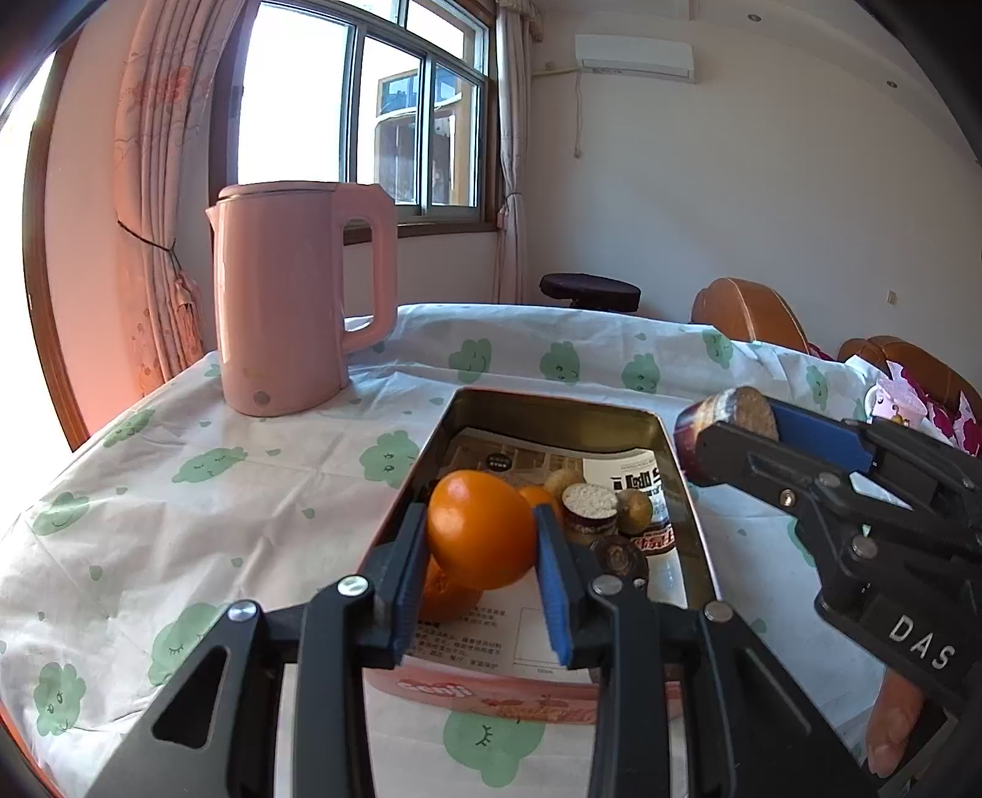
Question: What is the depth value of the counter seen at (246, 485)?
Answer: 22.2 centimeters or so.

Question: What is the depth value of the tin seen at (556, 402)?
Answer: 26.4 centimeters or so.

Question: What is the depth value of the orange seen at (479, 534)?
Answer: 10.0 centimeters or so.

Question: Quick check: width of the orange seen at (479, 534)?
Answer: About 3.1 centimeters across.

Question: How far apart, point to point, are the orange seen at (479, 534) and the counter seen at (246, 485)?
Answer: Straight line: 20.4 centimeters.

